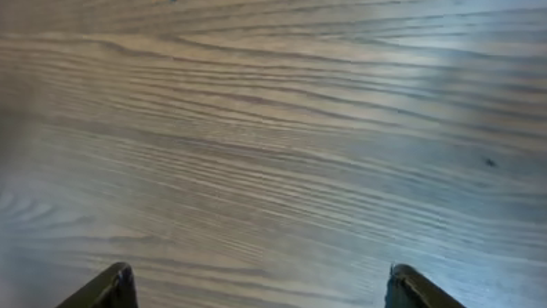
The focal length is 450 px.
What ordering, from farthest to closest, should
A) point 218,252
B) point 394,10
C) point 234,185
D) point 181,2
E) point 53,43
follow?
point 53,43, point 218,252, point 234,185, point 181,2, point 394,10

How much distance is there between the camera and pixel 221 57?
0.293 m

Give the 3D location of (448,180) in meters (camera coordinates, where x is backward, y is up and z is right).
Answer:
(-0.247, -0.014, 0.094)

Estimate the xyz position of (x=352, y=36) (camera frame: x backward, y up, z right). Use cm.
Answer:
(-24.8, 6.6, 4.4)

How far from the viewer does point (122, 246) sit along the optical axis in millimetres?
398

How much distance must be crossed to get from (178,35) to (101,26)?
0.252 feet

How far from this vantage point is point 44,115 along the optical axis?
0.400m

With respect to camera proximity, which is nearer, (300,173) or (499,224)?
(499,224)

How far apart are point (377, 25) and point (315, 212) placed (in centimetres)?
12.2

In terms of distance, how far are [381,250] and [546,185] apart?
0.097 metres

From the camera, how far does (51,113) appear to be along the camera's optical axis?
1.296ft

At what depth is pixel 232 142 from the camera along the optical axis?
0.308 metres

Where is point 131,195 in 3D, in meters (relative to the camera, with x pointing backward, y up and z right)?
(-0.372, -0.034, -0.118)

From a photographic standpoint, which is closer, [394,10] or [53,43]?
[394,10]

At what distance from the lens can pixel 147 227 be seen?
375 mm

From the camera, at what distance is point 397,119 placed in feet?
0.821

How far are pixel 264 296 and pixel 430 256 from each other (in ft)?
0.417

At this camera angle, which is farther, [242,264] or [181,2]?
[242,264]

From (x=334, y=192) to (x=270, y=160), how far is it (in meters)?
0.047

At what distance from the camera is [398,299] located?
0.090 m

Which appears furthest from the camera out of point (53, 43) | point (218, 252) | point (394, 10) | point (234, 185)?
point (53, 43)

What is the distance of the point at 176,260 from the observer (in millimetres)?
369

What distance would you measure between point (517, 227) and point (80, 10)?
33.4 centimetres
